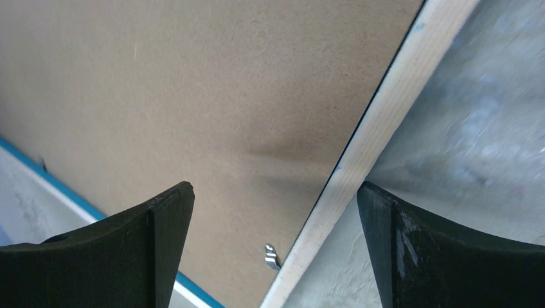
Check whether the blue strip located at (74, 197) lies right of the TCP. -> No
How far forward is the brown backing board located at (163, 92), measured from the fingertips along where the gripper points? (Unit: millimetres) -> Roughly 75 millimetres
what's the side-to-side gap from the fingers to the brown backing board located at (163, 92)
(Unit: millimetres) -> Left: 78 millimetres
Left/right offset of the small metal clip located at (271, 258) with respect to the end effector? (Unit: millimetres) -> Left: 3 millimetres
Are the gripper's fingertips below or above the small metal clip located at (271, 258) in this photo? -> Above
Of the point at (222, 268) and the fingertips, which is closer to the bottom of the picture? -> The point at (222, 268)
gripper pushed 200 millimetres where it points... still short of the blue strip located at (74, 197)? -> No
